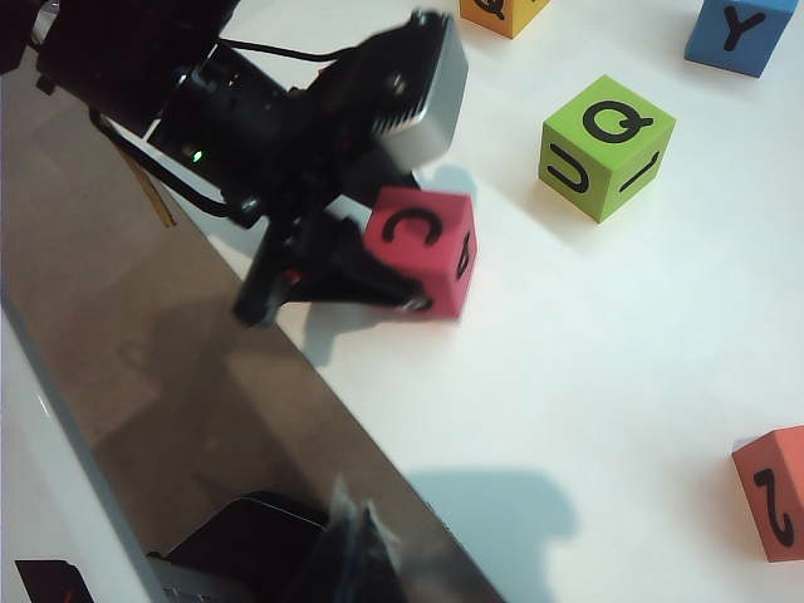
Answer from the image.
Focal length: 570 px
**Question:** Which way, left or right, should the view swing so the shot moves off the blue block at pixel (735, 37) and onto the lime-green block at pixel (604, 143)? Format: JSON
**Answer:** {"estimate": "left"}

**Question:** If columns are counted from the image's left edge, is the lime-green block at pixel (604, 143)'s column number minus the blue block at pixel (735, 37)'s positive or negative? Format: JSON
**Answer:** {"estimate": "negative"}

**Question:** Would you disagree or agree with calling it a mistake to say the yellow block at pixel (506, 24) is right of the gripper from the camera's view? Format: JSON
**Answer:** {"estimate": "disagree"}

